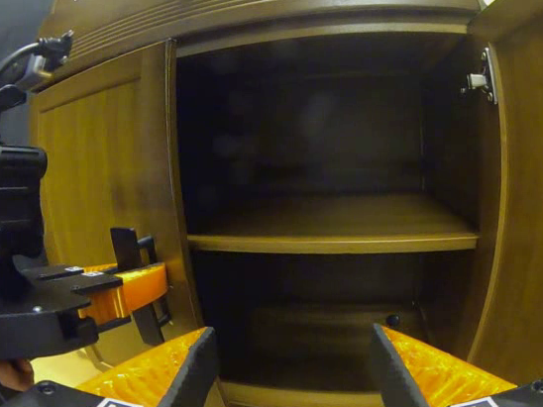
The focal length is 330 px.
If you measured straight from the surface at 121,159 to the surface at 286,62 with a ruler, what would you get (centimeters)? 25.5 centimeters
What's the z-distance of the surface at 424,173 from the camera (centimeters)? 55.4 centimeters
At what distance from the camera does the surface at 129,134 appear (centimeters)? 29.4 centimeters
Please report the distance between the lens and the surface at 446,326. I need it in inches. 14.0 inches
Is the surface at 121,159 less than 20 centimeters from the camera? no
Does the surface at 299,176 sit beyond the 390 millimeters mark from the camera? yes
